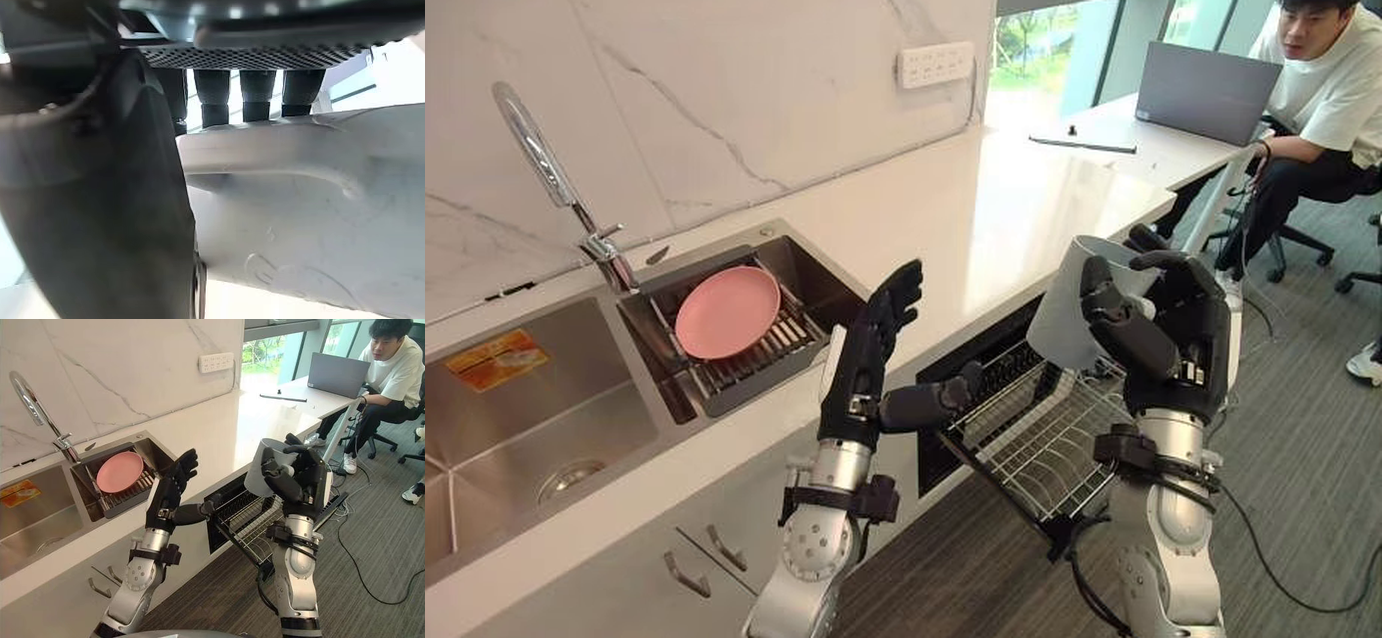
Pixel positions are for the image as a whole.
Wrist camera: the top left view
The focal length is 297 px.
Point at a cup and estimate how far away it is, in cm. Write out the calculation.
Pixel: (358, 207)
Edges: (343, 112), (362, 311)
Size in pixels = √((362 − 343)² + (311 − 112)²) = 200 px
True size ≈ 5.9 cm
Depth = focal length × true size ÷ size in pixels = 297 × 5.9 ÷ 200 = 8.8 cm
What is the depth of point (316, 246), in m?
0.089
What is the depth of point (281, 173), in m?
0.093
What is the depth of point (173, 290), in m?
0.068
